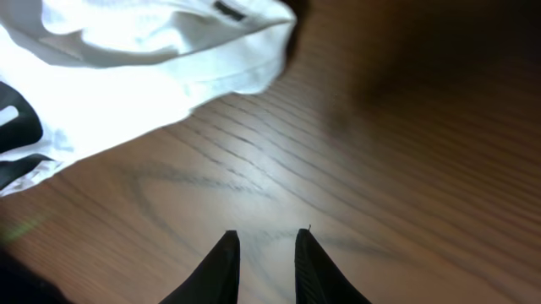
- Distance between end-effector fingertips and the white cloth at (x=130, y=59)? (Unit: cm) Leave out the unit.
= 12.1
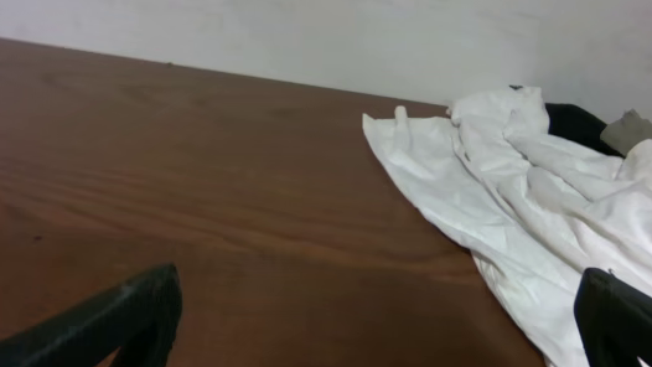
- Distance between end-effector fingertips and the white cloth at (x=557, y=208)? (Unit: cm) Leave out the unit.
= 28.7
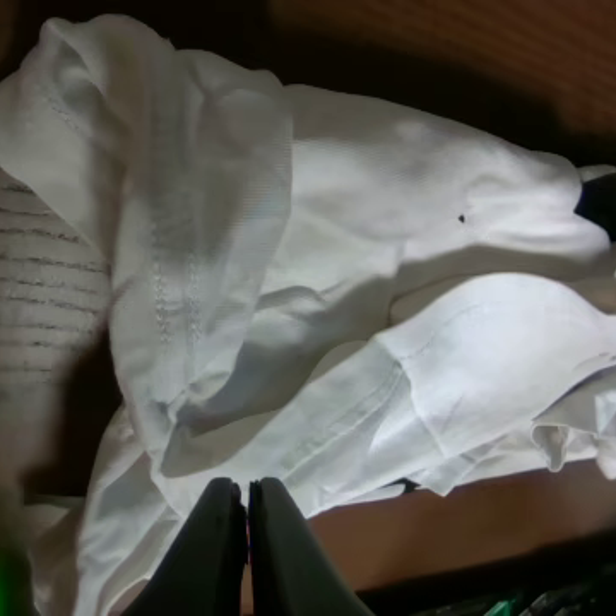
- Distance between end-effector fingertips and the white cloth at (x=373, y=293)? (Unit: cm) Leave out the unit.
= 8.3
